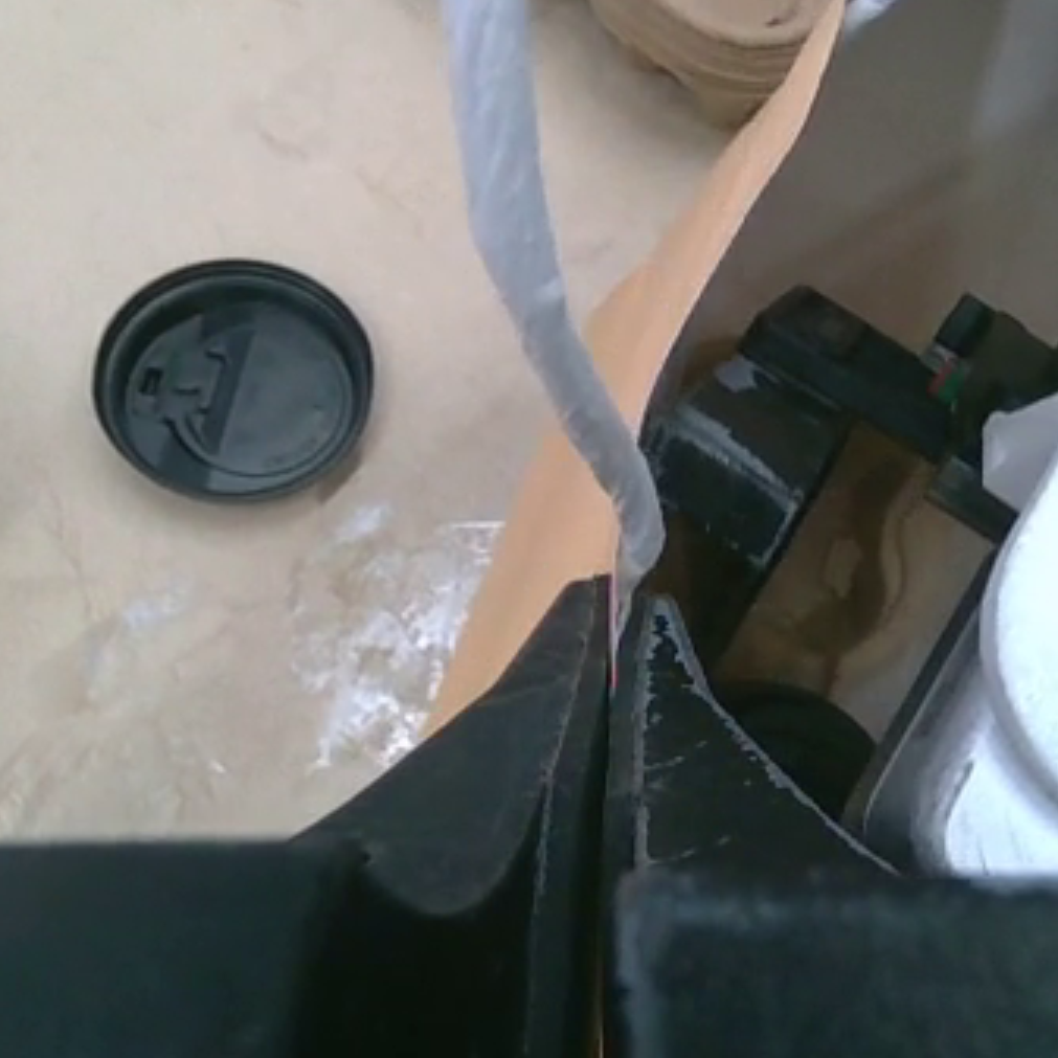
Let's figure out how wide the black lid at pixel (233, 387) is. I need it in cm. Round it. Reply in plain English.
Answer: To grasp the black lid at pixel (233, 387), the gripper must open about 9 centimetres.
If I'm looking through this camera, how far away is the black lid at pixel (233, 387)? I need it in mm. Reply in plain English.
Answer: The camera sees the black lid at pixel (233, 387) at a depth of 430 millimetres.
